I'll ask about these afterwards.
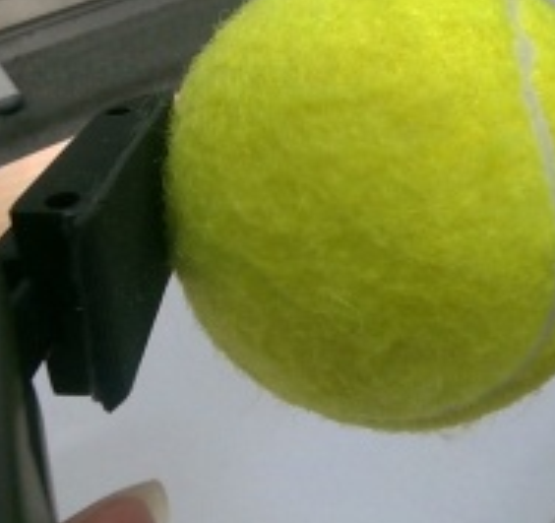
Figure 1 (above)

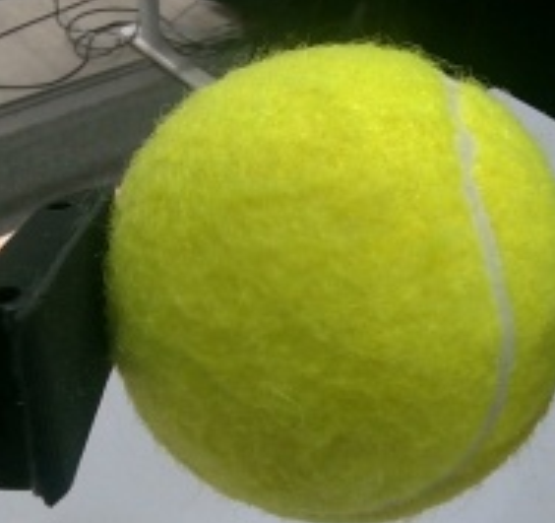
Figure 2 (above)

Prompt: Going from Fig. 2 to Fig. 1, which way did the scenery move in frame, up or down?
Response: up

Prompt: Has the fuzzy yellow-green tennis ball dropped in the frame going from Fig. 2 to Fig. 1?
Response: no

